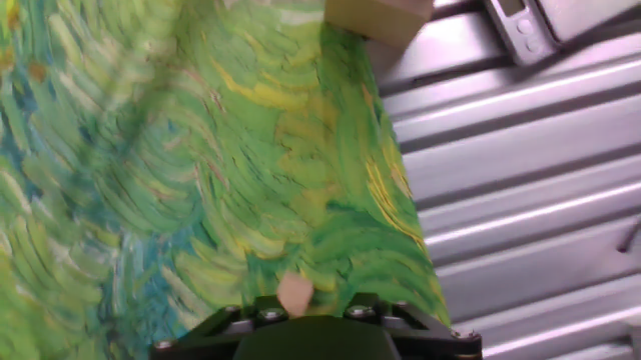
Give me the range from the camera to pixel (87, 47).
about 29.6 centimetres
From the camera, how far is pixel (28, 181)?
about 29.4 centimetres
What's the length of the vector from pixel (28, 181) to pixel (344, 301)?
about 22.0 centimetres
